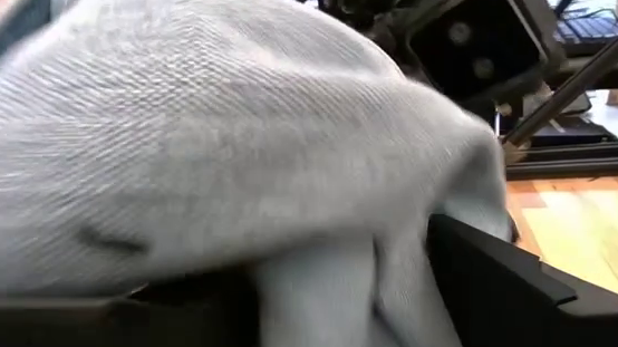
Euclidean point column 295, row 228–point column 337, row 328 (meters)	0.023
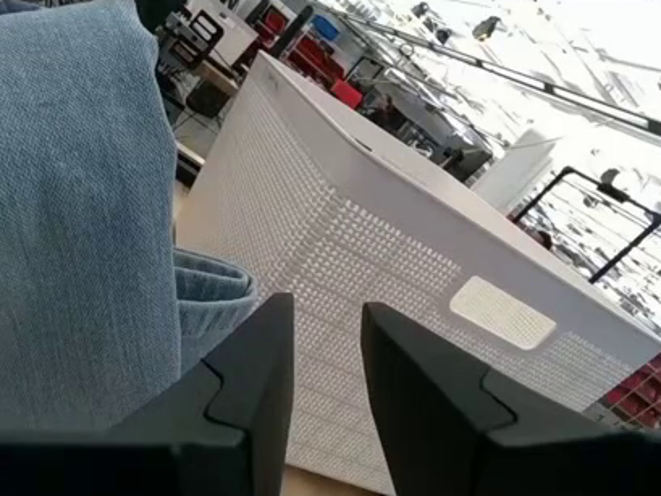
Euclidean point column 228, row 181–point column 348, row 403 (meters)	0.208
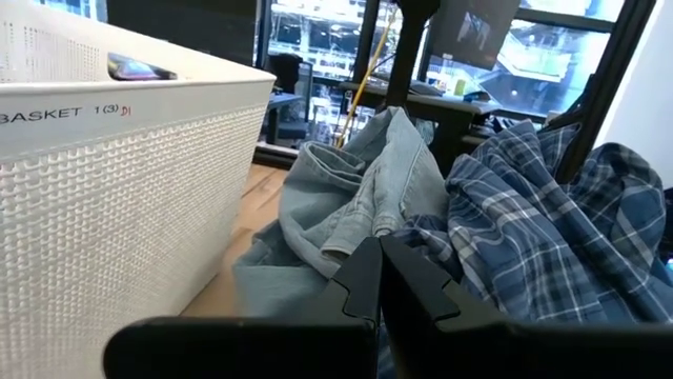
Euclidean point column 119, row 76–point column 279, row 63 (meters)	2.825
